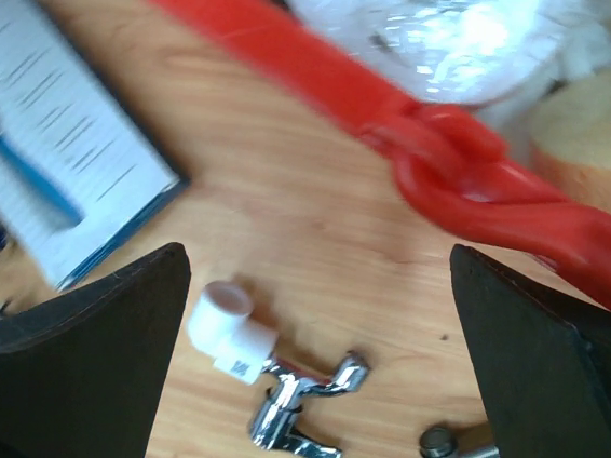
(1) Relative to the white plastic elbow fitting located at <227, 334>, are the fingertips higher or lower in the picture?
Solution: Higher
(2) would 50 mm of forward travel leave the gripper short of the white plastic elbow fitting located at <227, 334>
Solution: No
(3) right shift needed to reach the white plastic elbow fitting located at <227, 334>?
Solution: No
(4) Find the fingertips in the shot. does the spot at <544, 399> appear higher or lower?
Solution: Lower
